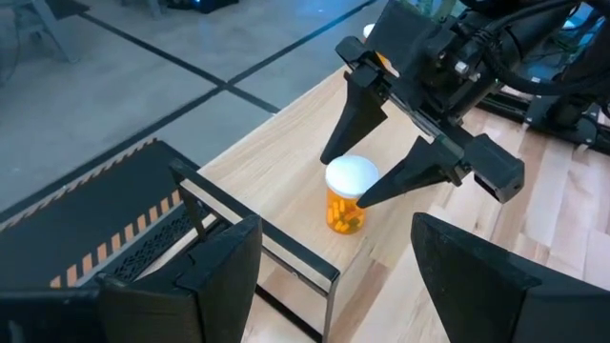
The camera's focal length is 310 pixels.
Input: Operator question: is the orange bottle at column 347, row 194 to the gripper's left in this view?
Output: no
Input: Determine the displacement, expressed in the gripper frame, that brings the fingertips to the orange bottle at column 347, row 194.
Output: 2.1 cm to the right, then 4.6 cm down, then 13.5 cm forward
